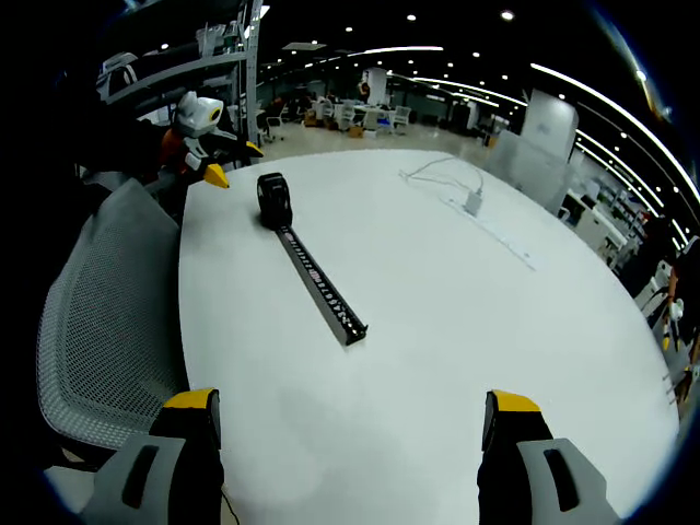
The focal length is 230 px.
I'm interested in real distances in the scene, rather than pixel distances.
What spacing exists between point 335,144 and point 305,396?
3669 mm

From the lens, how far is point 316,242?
0.330m

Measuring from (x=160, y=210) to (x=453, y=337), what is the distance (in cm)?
55.6

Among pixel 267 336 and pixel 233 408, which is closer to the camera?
pixel 233 408

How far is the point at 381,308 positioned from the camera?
0.258 m

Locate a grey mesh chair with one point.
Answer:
(104,329)

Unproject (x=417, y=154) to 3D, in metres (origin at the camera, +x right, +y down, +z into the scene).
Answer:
(0.226, -0.442, 0.719)

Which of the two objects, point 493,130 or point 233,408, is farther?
point 493,130

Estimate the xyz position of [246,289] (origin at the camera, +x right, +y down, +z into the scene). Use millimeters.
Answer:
(-131, 13, 261)

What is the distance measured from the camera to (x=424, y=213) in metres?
0.415

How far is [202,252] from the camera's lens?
0.302m

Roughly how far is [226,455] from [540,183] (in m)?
1.280

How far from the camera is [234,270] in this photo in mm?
279

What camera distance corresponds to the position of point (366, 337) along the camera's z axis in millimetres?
231

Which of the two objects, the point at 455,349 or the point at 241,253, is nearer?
the point at 455,349

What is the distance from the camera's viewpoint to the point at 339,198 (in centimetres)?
42.7

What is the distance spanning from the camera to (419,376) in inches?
8.03

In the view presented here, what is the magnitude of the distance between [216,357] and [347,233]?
0.825 ft
